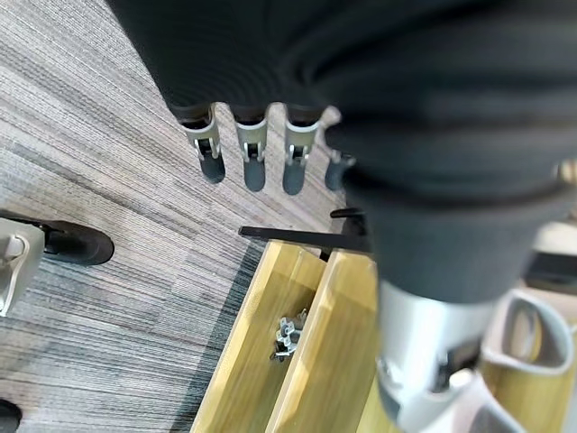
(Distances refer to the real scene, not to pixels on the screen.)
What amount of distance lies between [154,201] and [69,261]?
0.168 m

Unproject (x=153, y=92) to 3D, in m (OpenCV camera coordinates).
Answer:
(-0.266, -0.266, 0.532)

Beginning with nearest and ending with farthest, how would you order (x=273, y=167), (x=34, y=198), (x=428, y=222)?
1. (x=428, y=222)
2. (x=34, y=198)
3. (x=273, y=167)

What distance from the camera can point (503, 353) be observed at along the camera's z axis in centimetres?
35.0

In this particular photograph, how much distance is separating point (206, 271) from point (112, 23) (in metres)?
0.487

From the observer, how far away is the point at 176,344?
601 millimetres

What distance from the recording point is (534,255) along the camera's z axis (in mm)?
254

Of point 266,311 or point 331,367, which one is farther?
point 266,311

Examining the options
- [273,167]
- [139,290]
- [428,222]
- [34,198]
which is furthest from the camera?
[273,167]

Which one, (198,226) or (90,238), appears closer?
(90,238)

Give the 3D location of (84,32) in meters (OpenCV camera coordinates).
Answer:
(-0.351, -0.337, 0.465)

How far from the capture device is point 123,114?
0.507 m

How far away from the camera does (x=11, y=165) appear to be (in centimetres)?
42.6

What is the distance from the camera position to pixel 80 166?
1.567 ft

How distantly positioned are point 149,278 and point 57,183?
221 millimetres

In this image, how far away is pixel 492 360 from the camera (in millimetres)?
351

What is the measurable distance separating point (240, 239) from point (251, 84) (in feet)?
2.002

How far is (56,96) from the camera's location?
0.451 meters

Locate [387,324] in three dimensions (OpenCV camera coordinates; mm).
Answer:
(23, 23, 72)

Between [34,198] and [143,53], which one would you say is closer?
[143,53]

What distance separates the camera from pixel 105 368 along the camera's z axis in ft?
1.723

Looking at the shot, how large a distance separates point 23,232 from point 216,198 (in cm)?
34.9

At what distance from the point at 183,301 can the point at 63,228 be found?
0.252 m
